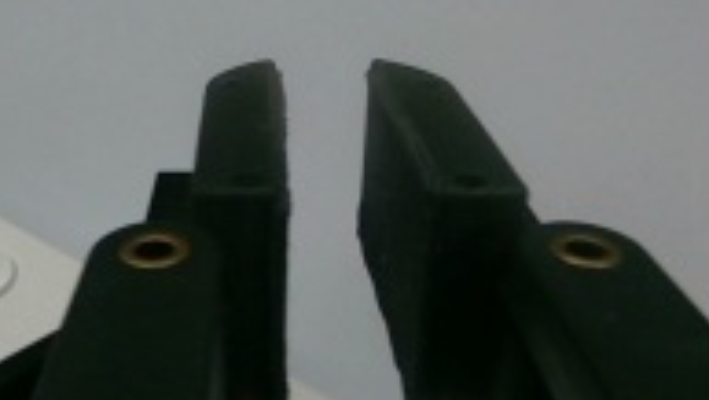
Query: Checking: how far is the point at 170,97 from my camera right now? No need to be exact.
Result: 30 cm.
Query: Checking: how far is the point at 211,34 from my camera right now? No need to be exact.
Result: 32 cm.
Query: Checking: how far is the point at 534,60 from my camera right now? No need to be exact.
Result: 32 cm.
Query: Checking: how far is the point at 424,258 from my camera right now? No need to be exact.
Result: 9 cm.
